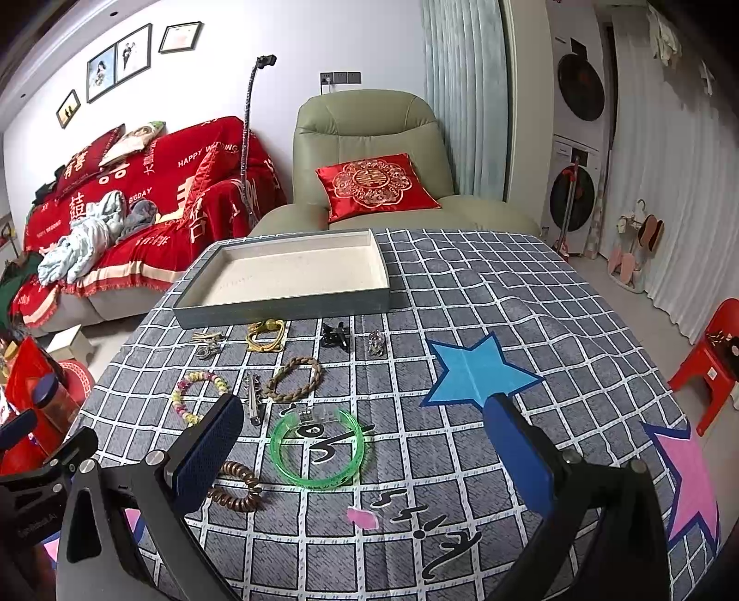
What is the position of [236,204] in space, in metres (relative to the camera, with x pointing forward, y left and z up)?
(0.901, 0.451, 0.406)

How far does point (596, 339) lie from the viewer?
0.286m

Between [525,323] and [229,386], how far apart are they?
353mm

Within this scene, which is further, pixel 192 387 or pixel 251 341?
pixel 251 341

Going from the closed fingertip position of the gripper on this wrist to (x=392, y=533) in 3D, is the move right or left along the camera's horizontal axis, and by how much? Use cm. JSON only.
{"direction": "right", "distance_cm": 2.0}

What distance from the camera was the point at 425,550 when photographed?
5.46 inches

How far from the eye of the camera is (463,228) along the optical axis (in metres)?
0.824

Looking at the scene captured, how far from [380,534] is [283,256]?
453mm

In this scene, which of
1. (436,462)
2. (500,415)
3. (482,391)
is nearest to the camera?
(500,415)

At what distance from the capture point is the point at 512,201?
3.757 ft

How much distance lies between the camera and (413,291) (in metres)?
0.388

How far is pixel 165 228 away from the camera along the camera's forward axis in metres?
1.054

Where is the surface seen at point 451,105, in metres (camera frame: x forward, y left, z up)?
(1.138, -0.470, 1.107)

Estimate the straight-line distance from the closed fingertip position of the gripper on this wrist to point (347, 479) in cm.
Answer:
10.4

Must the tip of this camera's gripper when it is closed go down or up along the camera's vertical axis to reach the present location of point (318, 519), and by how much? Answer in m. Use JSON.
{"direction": "down", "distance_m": 0.105}

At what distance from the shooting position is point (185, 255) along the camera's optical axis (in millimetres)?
944

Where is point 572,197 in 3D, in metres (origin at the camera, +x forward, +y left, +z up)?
(1.174, -1.192, 0.671)

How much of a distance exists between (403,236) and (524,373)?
0.368 meters

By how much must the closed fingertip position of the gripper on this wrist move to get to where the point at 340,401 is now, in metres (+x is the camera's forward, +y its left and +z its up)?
(0.119, 0.020, -0.041)

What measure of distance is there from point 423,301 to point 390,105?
1283 millimetres

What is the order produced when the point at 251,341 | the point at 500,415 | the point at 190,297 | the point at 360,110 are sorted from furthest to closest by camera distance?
the point at 360,110, the point at 190,297, the point at 251,341, the point at 500,415

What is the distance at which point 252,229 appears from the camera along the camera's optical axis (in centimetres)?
86.6

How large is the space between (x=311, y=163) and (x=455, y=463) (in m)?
1.317

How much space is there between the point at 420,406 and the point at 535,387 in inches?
4.83

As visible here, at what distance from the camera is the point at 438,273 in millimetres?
424

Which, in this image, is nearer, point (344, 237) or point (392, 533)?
point (392, 533)

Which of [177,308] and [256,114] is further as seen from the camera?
[256,114]
